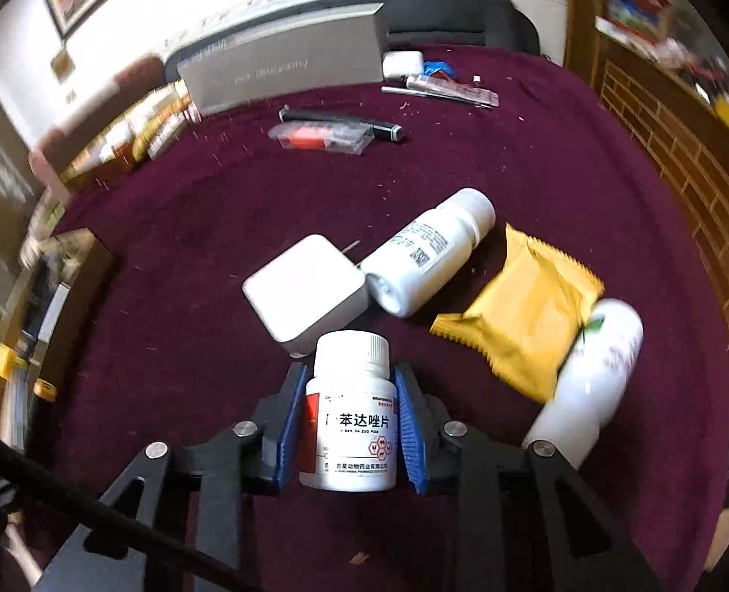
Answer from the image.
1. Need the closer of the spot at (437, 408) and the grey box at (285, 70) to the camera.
the spot at (437, 408)
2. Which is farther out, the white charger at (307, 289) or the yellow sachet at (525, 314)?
the white charger
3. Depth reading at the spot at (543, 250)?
roughly 11.6 cm
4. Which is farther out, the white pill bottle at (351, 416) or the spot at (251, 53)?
the spot at (251, 53)
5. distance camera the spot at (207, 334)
roughly 16.0 cm
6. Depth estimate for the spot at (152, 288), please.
roughly 18.8 cm
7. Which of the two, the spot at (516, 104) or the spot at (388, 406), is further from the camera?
the spot at (516, 104)
